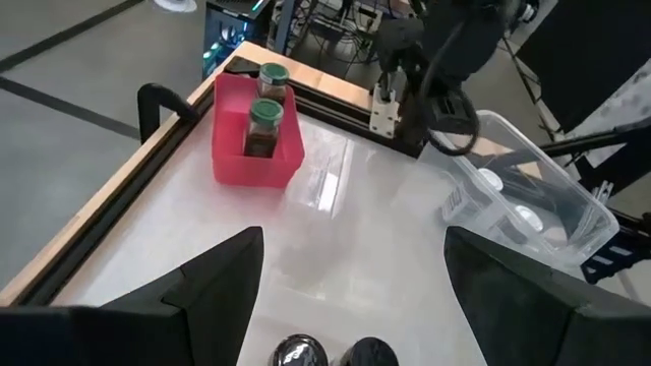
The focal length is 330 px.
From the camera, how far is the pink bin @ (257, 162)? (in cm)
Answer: 44.9 centimetres.
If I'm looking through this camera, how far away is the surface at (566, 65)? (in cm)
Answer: 286.7 centimetres.
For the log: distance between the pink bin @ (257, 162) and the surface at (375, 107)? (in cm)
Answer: 34.9 centimetres.
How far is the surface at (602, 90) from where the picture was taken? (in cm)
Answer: 253.6 centimetres.
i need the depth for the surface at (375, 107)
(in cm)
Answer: 70.3 centimetres.
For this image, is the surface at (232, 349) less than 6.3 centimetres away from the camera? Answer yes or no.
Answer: No.
